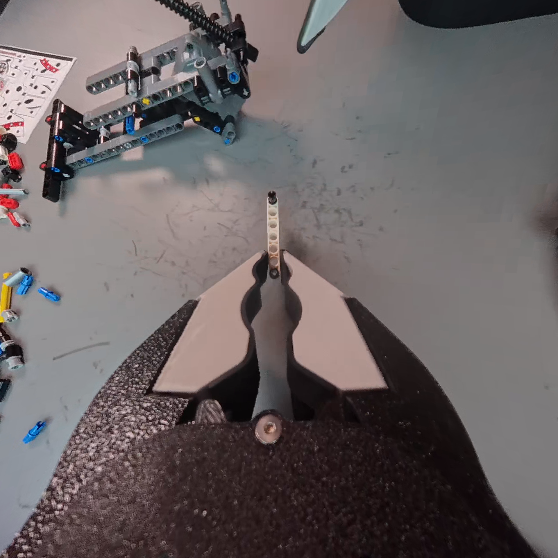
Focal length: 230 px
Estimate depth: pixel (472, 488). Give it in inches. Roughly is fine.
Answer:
2
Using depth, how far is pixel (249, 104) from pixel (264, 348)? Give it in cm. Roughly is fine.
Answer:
20
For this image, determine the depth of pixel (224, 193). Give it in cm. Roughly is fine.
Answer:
19
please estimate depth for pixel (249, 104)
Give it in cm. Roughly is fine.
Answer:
20
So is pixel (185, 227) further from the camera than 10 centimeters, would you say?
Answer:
yep
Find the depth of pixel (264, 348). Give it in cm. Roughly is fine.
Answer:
16
